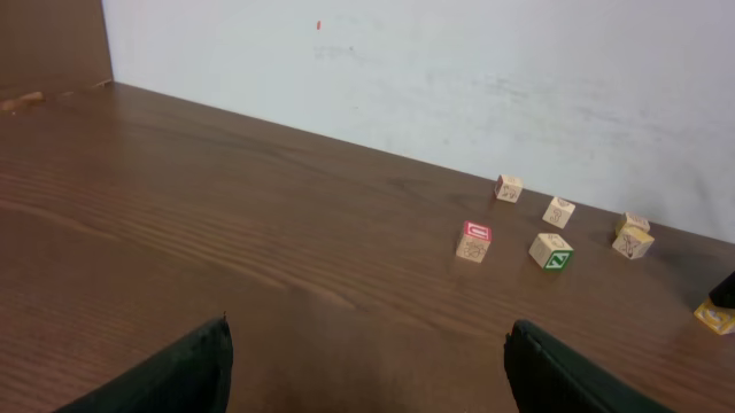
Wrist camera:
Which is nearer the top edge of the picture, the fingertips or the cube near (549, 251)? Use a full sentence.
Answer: The cube near (549, 251) is nearer the top of the picture than the fingertips.
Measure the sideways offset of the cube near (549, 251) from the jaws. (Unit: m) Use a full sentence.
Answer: Relative to the jaws, the side-to-side position of the cube near (549, 251) is 0.202 meters right.
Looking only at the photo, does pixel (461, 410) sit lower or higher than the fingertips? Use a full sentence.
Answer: Pixel (461, 410) is lower in the photo.
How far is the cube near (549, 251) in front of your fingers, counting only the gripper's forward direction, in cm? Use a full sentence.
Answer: Along the gripper's pointing direction, the cube near (549, 251) lies ahead of the fingertips by 28.4 centimeters.
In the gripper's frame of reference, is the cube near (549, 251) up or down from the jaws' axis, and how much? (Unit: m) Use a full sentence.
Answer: The up/down move of the end effector in its own frame that lines it up with the cube near (549, 251) is 0.158 meters down.
